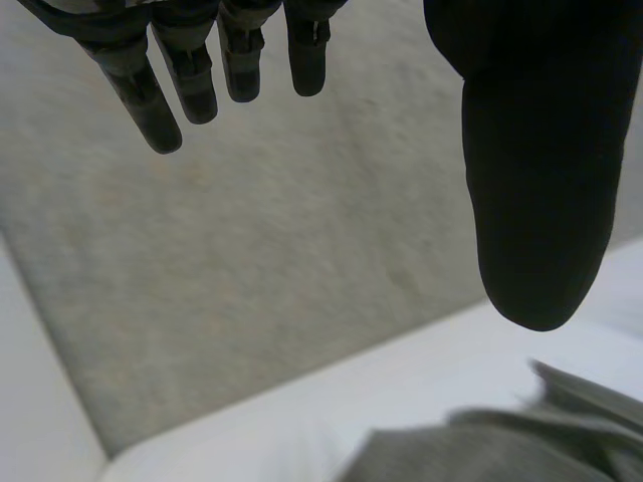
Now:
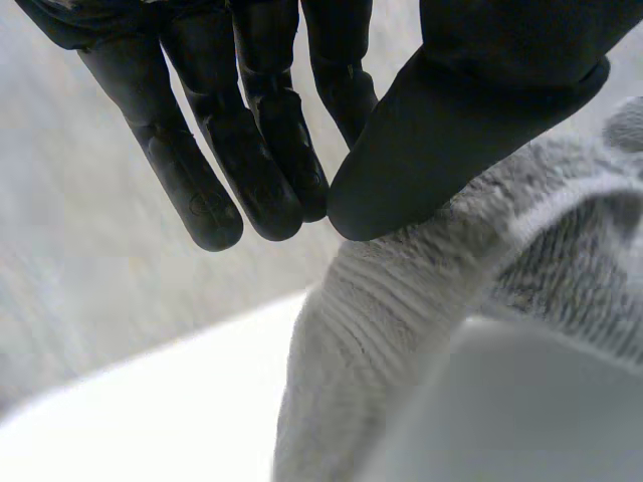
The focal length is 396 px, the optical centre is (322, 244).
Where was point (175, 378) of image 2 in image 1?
[260, 433]
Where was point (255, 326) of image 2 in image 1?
[330, 381]
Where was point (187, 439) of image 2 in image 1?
out of view
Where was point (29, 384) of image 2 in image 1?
[137, 430]
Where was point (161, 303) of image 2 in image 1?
[245, 360]
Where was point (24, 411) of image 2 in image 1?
[134, 453]
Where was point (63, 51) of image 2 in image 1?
hidden
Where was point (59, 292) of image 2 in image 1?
[160, 351]
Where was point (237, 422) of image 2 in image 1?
out of view
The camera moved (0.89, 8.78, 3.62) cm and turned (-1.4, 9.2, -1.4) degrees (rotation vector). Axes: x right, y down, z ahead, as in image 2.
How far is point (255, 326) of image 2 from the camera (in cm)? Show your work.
In image 1: (330, 381)
Lens distortion: small
With the camera's turn undone = (330, 381) rotated by (1.4, -9.2, 1.4) degrees = (263, 371)
Disparity in y = 371 - 326 = 45 px
Pixels from centre = 371 - 244 = 127 px
Depth = (focal length * move down - pixels from centre * move ahead) / disparity = (396 * 8.78 - 127 * 3.62) / 45 = (3476.88 - 459.74) / 45 = 3017.14 / 45 = 67.0 cm
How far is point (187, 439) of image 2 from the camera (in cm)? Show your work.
In image 1: out of view, so can't triangulate
Depth by eye: about 41.4 cm
